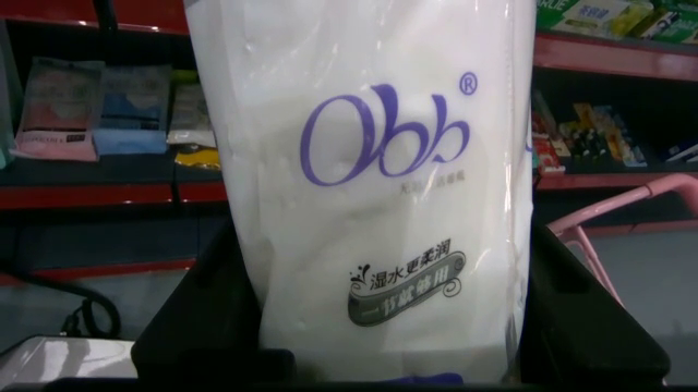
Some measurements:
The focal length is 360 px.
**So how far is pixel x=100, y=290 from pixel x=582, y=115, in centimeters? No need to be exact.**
152

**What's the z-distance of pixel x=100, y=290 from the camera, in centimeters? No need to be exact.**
98

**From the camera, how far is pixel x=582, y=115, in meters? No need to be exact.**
1.14

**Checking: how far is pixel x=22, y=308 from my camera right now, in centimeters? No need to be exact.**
93

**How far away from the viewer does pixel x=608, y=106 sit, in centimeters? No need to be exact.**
121

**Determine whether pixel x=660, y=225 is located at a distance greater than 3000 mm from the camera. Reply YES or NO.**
NO

